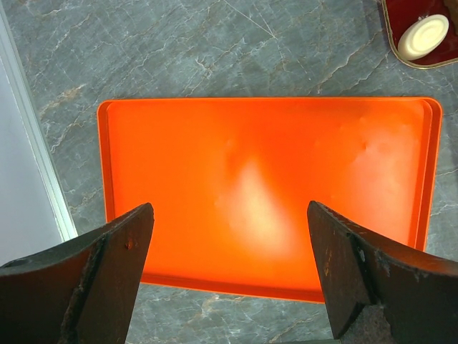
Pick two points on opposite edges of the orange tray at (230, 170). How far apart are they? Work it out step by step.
Physical span ~ 33.0 cm
Opposite edges: (105, 199), (431, 199)
Span in pixels = 431 - 105 = 326 px
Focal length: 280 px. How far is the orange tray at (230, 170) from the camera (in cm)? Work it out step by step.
Depth = focal length * physical span / span in pixels = 280 * 33.0 / 326 = 28.3 cm
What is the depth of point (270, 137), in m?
0.27
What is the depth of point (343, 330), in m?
0.10
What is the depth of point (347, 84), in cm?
25.4
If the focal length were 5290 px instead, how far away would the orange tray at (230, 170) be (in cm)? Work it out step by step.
Depth = focal length * physical span / span in pixels = 5290 * 33.0 / 326 = 535.5 cm
